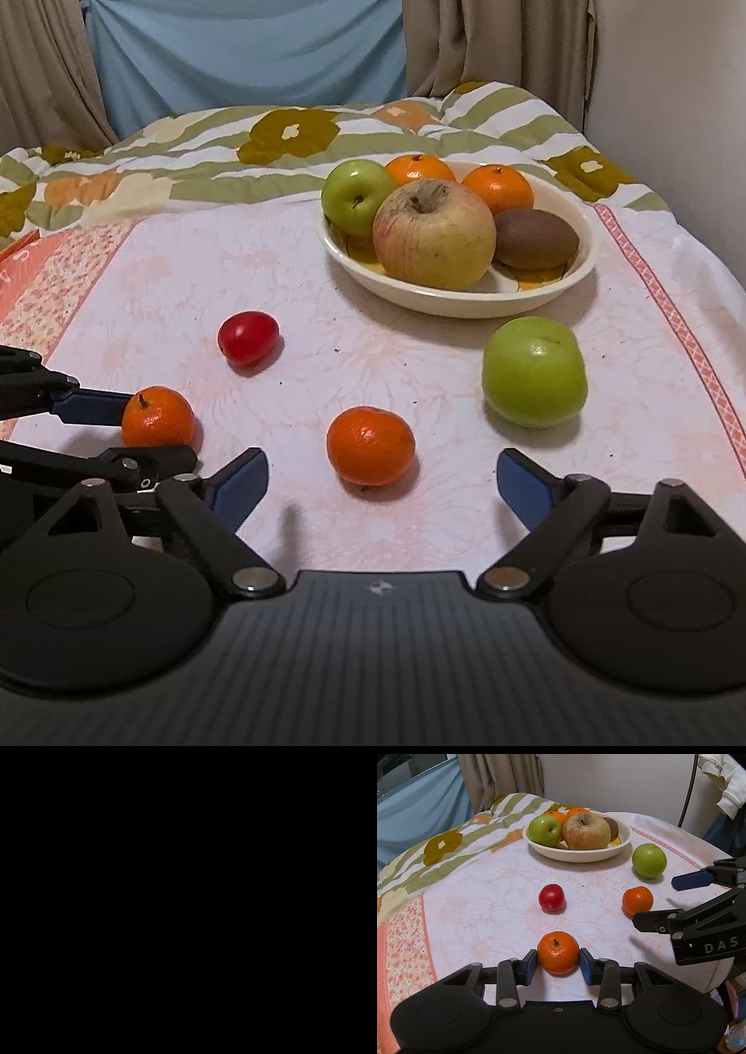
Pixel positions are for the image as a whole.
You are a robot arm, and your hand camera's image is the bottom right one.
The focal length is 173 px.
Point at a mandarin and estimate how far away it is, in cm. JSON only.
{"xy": [558, 952], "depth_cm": 13.6}
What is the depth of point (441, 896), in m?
0.238
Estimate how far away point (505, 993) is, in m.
0.069
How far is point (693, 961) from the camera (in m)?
0.075
